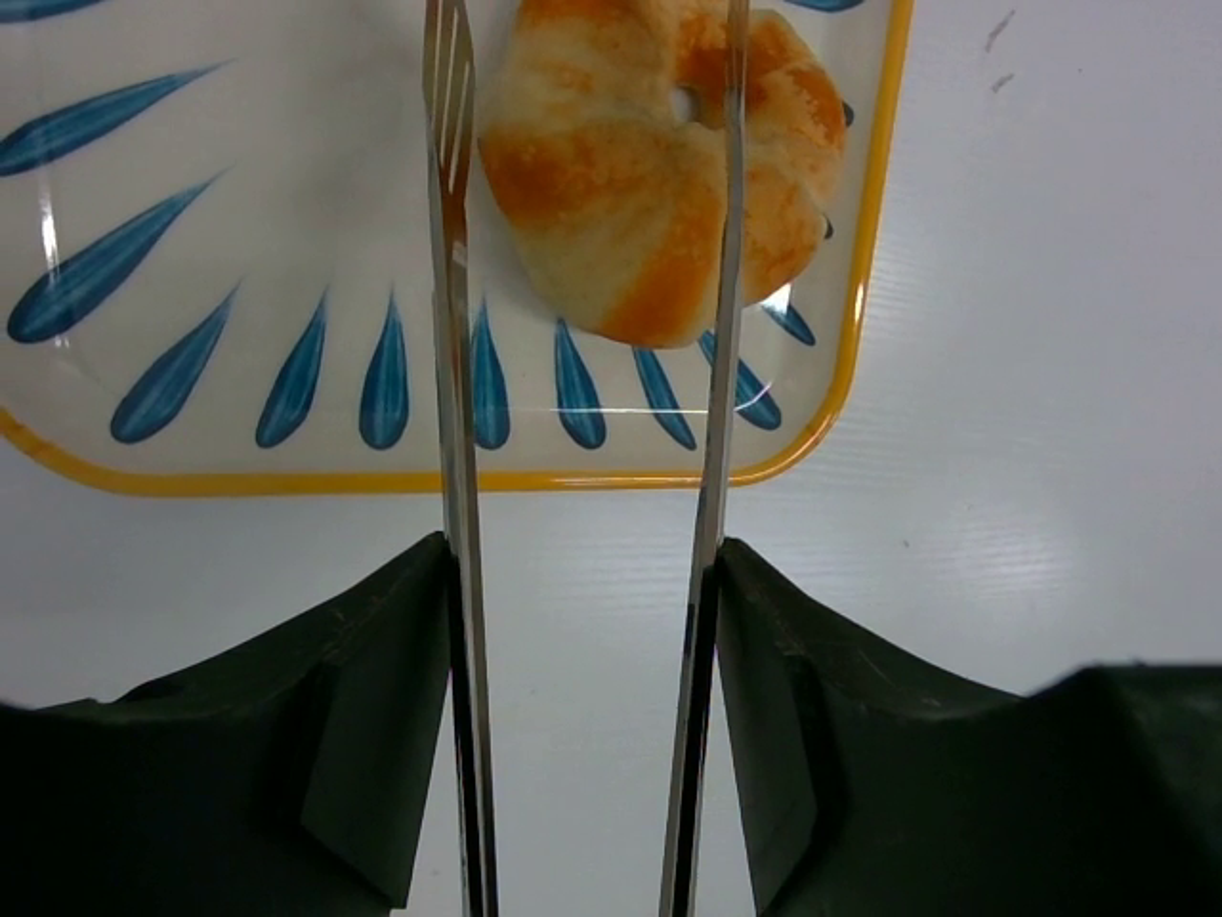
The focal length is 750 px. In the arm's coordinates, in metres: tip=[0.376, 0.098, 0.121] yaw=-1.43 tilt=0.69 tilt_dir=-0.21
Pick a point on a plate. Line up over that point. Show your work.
Plate: at (218, 281)
Where the gripper would land: (511, 446)
Error right in the picture ≈ -0.081 m
Error up in the picture ≈ 0.055 m
Picture right, in the arm's axes = (cos(yaw), sin(yaw)) = (cos(-1.43), sin(-1.43)) = (0.140, -0.990)
Picture up, in the arm's axes = (-sin(yaw), cos(yaw)) = (0.990, 0.140)
Move = error right × picture right + error up × picture up = -0.081 × (0.140, -0.990) + 0.055 × (0.990, 0.140) = (0.043, 0.088) m
New position = tip + move = (0.376, 0.098) + (0.043, 0.088) = (0.419, 0.186) m
Length of the move = √(0.043² + 0.088²) = 0.098 m
Lined up already (within 0.02 m)? 0.098 ≥ 0.02, so no
